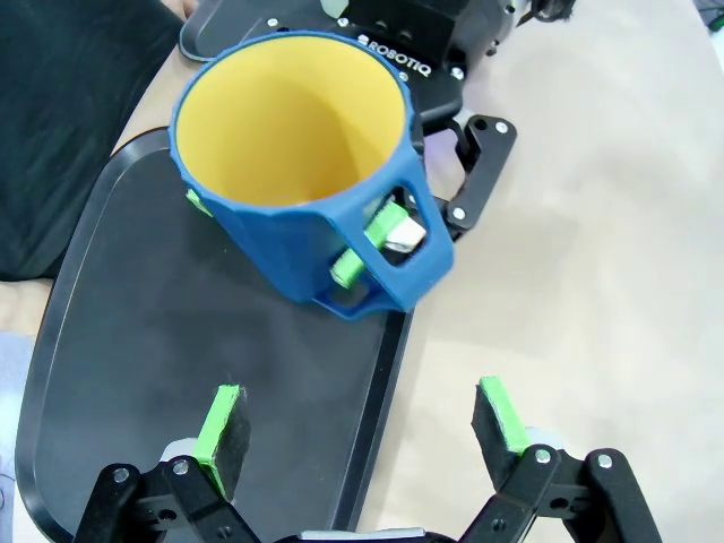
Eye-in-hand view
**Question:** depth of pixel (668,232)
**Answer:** 25.0 centimeters

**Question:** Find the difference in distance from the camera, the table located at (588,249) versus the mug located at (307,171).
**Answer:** 8.2 centimeters

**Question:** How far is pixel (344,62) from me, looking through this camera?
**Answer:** 12.7 centimeters

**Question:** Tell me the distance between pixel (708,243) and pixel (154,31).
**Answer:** 54.1 centimeters

